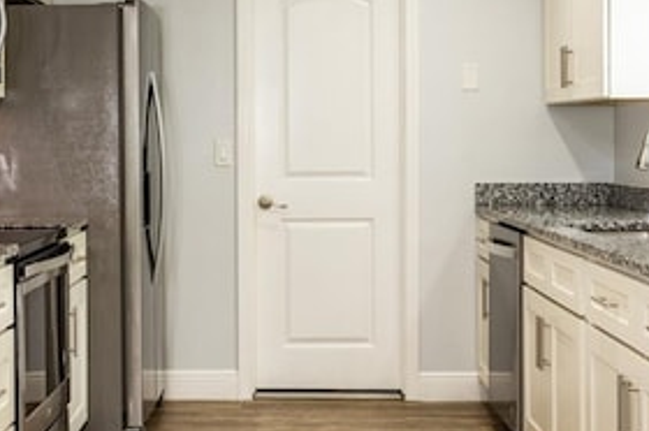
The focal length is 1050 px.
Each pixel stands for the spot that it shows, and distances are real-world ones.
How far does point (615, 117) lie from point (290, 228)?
1.55 metres

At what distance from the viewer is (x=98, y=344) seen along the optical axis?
160 inches

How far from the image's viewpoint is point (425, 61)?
15.7ft

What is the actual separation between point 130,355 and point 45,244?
0.84 m

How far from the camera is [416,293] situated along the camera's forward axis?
15.9 feet

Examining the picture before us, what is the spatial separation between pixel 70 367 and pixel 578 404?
67.5 inches

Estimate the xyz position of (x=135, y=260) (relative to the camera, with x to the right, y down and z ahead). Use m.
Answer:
(-0.73, 0.17, 4.05)

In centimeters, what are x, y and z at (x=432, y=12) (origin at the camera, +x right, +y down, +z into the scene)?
(49, -92, 476)

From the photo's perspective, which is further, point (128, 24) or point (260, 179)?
point (260, 179)

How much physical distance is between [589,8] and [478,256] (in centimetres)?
126

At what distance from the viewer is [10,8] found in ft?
12.8

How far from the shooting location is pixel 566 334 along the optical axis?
3395 mm

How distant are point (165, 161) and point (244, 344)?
0.98m

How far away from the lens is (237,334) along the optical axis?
4.81 m

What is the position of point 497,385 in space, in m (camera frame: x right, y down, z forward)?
(0.70, 0.69, 4.40)

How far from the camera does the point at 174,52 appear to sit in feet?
15.4

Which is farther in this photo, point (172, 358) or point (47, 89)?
point (172, 358)

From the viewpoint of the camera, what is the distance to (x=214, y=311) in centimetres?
481

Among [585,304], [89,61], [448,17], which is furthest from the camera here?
[448,17]

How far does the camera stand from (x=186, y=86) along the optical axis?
186 inches

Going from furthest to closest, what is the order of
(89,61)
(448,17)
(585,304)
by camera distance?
(448,17)
(89,61)
(585,304)

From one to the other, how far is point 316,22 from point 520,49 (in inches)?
36.9

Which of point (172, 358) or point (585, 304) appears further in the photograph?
point (172, 358)
